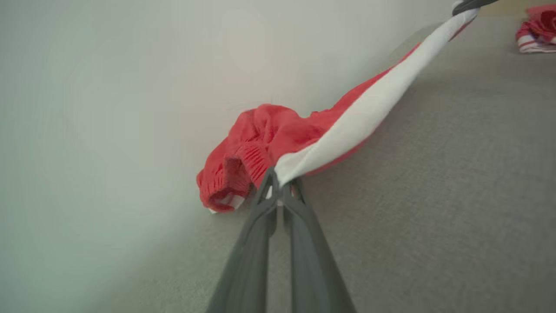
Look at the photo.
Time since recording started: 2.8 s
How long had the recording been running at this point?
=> The recording had been running for 2.8 seconds.
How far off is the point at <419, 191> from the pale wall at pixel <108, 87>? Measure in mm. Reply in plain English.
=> The pale wall at pixel <108, 87> and the point at <419, 191> are 326 millimeters apart.
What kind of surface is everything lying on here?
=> A plain grey surface
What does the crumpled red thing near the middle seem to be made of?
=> Soft fabric
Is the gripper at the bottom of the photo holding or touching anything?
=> Yes, a red and white cloth
